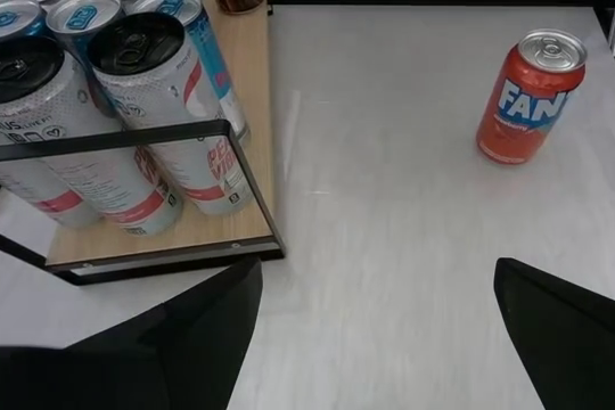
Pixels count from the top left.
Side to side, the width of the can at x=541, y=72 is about six centimetres.
